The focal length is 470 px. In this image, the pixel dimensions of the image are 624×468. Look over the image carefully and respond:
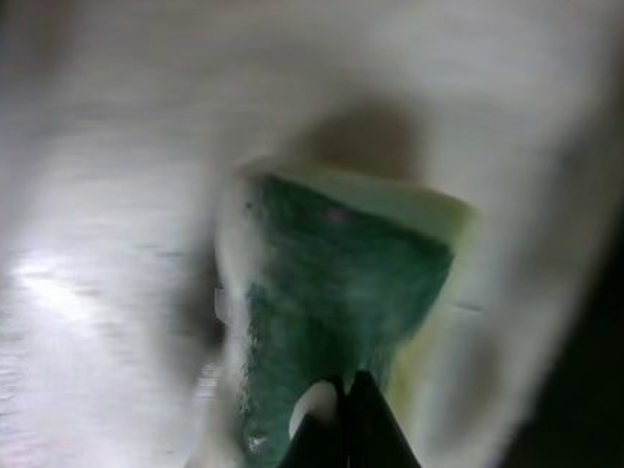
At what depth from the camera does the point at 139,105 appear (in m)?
0.127

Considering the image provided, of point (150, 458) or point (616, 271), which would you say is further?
point (150, 458)

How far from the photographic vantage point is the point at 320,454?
6.4 cm

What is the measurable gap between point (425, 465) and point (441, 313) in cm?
5.2

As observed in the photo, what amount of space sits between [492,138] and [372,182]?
3.4 centimetres

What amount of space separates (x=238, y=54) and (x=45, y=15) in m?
0.050

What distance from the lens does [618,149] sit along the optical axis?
0.118 metres

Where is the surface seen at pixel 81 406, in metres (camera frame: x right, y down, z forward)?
(-0.071, 0.054, 0.151)

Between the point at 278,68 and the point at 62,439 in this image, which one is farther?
the point at 62,439

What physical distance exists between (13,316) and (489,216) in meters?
0.141

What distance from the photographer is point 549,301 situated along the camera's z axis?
0.424 ft

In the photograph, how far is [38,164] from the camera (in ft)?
0.438

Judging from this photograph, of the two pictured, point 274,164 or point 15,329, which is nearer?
point 274,164

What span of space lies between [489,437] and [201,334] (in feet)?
0.308

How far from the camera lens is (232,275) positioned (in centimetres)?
13.1

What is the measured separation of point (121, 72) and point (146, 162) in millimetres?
24

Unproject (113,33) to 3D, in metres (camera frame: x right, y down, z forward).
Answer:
(-0.051, -0.051, 0.123)

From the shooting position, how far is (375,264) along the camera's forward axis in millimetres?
113

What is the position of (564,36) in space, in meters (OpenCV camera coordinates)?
(0.064, -0.050, 0.113)

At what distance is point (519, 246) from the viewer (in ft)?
0.416

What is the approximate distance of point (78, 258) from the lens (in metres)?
0.139
